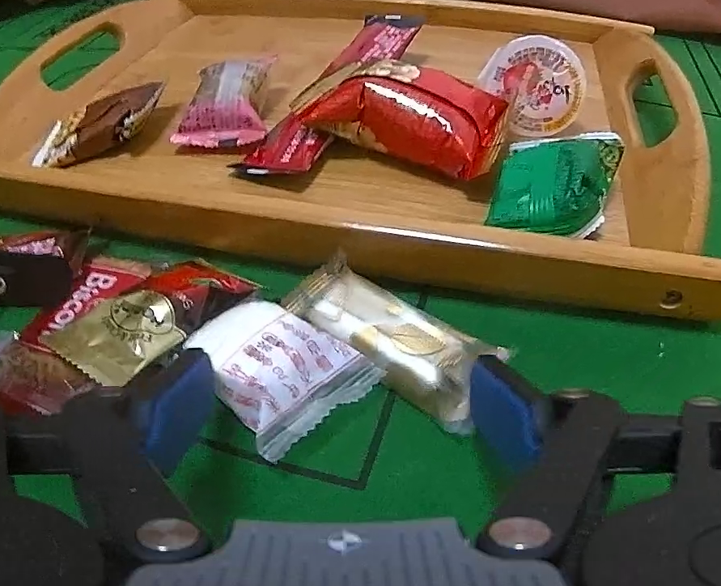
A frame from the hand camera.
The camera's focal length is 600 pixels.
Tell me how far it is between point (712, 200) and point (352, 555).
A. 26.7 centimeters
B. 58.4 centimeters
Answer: A.
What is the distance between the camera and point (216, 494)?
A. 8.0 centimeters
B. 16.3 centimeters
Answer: B.
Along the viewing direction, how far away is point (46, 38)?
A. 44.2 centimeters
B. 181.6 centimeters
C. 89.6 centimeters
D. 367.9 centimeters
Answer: A.
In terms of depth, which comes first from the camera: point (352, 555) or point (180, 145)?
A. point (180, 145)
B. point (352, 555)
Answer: B.
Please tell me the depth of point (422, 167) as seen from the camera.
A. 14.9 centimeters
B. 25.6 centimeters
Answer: B.
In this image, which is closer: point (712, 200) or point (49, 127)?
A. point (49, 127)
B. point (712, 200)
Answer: B.
